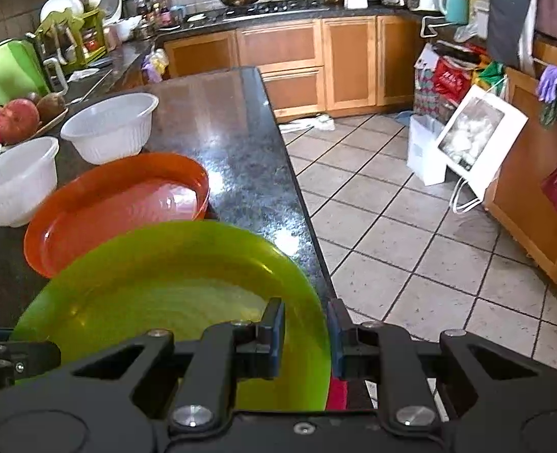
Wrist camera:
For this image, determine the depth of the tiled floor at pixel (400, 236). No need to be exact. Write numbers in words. One hundred seventy-one centimetres
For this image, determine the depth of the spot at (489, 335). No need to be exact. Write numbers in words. One hundred twenty-three centimetres
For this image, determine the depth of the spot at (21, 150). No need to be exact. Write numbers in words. Thirty-eight centimetres
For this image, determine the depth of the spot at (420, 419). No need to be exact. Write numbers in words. Five centimetres
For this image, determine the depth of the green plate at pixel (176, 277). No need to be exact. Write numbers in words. Nineteen centimetres
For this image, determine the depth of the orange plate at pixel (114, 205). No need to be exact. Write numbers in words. Thirty-five centimetres
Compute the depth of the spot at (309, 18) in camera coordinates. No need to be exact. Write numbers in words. Two hundred twenty-eight centimetres
